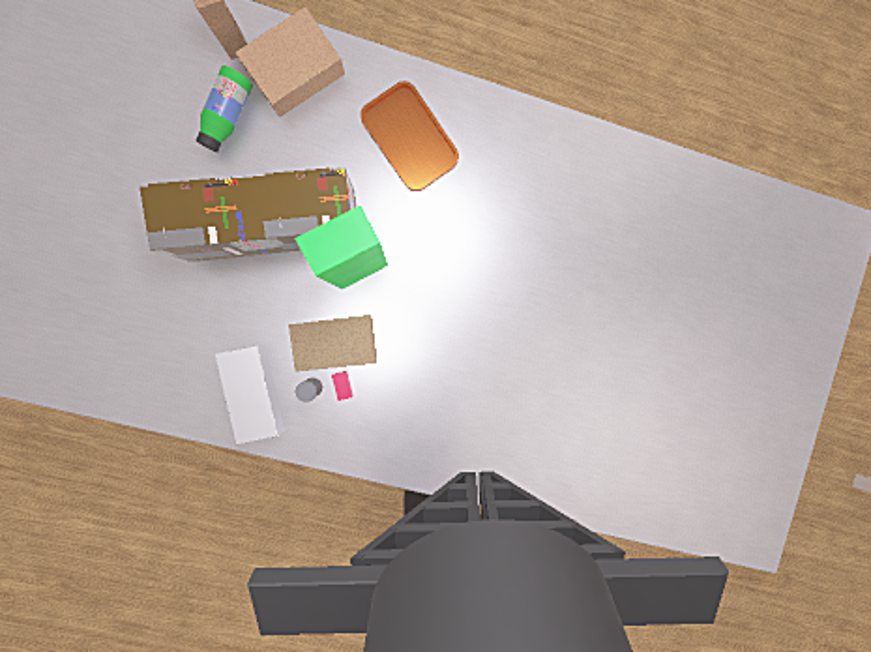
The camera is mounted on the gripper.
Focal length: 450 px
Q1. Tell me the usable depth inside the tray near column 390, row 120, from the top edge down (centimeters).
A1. 1 cm

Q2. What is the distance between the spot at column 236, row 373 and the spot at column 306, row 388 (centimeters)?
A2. 10 cm

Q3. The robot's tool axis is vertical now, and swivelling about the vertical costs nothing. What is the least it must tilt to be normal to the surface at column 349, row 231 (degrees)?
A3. 0°

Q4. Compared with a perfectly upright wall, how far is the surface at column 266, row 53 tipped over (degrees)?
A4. 90°

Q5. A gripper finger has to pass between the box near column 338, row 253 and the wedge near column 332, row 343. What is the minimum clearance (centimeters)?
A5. 4 cm

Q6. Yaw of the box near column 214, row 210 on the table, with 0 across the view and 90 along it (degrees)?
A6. 7°

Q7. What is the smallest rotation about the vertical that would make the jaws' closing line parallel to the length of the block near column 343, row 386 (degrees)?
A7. 78°

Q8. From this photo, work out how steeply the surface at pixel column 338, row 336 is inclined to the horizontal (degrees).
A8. 18°

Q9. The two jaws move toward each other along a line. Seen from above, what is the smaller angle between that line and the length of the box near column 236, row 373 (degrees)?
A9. 80°

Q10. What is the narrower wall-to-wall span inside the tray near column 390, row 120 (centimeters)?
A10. 9 cm

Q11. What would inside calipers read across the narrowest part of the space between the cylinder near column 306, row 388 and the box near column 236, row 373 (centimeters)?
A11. 4 cm

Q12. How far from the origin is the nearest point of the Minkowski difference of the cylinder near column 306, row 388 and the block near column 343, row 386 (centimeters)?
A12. 2 cm

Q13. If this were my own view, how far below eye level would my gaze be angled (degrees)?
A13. 87°

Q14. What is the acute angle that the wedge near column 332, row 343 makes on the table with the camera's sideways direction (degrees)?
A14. 7°

